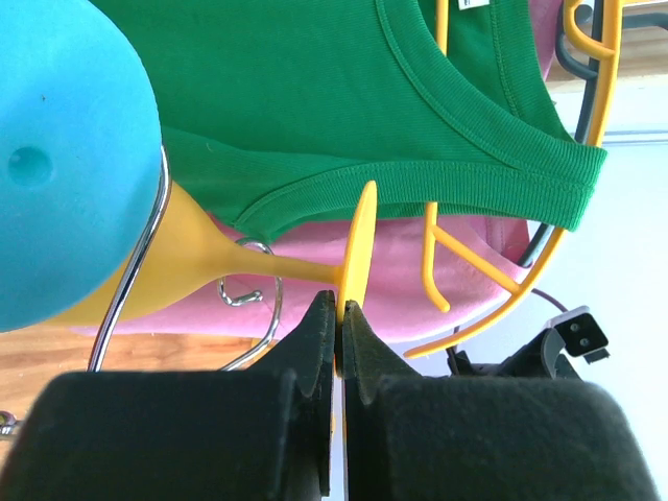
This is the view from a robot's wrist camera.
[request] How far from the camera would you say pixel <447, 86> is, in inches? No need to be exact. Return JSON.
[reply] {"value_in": 9}
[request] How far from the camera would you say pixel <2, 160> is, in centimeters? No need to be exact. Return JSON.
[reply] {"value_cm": 9}
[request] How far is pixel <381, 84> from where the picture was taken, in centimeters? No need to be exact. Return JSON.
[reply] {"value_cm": 23}
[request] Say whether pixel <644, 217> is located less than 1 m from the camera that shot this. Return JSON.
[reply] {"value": true}
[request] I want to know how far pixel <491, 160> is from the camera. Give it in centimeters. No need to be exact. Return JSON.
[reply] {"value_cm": 21}
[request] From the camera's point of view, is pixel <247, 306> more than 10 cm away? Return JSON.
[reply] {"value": true}
